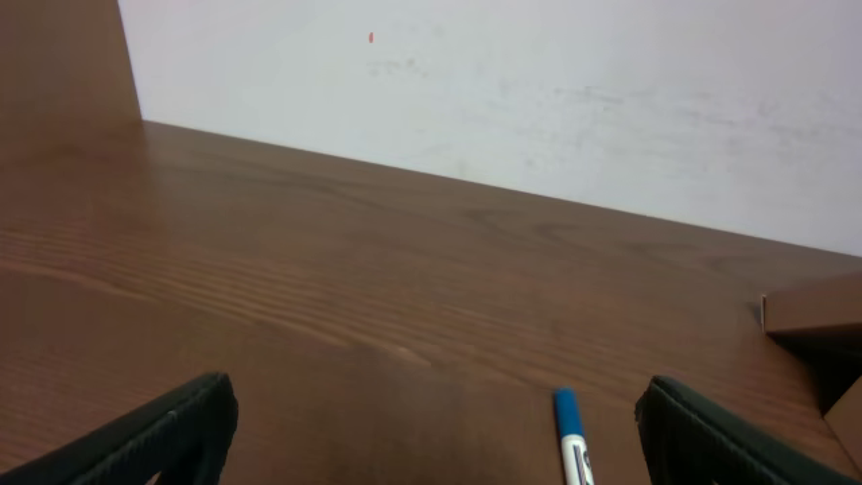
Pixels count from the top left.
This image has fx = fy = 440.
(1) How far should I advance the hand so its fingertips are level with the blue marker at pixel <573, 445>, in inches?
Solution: 4.4 in
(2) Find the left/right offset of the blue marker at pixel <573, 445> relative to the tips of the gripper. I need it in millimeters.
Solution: right by 85 mm
